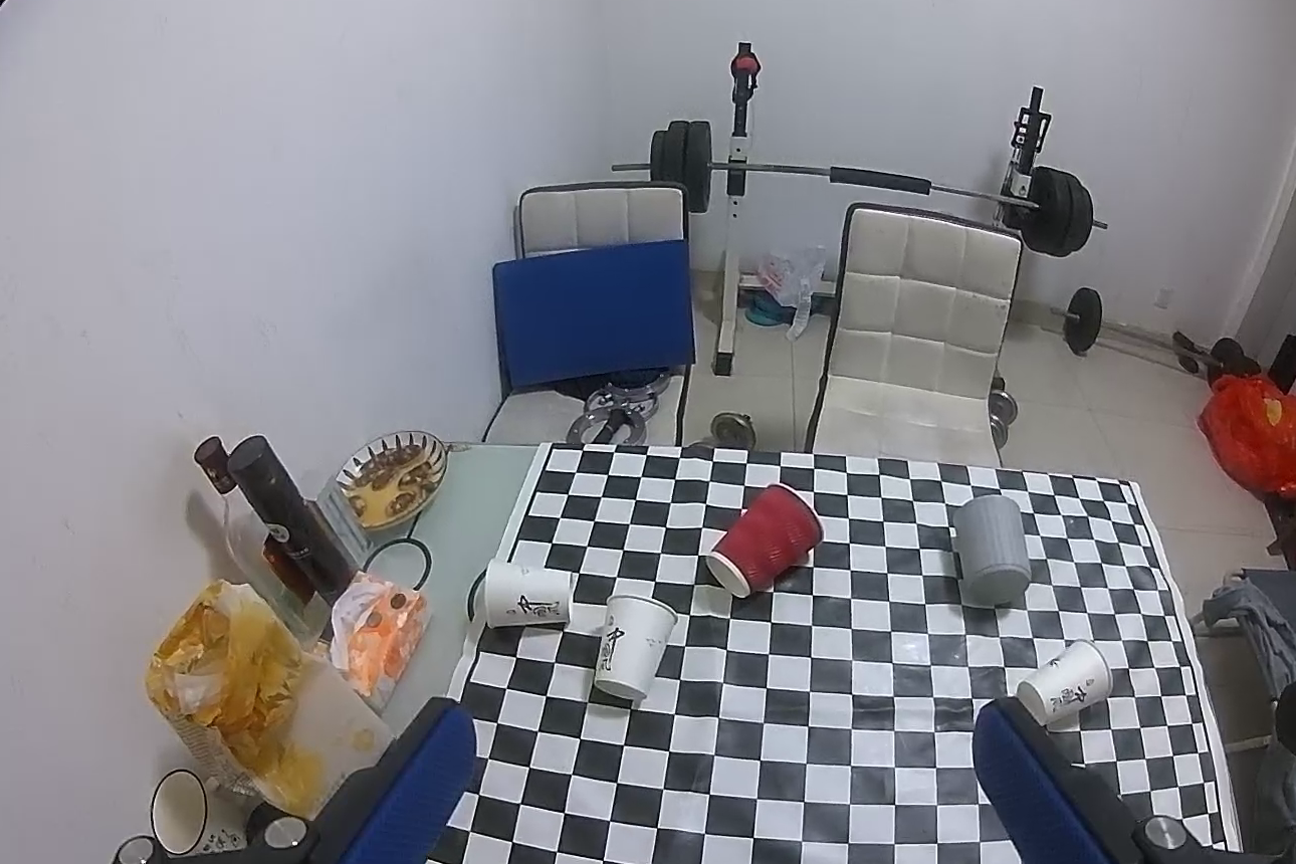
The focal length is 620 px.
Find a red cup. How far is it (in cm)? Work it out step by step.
Location: (766, 537)
Opposite edges: (728, 590), (802, 500)
Size in the image = √((802 - 728)² + (590 - 500)²) = 117 px
Physical size ≈ 12.8 cm
Depth = focal length · physical size / size in the image = 620 · 12.8 / 117 = 67.8 cm
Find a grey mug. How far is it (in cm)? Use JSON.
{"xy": [992, 549], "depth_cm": 65.1}
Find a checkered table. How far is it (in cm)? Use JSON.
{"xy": [769, 845], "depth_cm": 52.0}
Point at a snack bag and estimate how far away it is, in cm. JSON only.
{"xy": [235, 695], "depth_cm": 35.3}
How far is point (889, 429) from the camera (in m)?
1.357
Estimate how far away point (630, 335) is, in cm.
139.7
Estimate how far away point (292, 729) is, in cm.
44.4
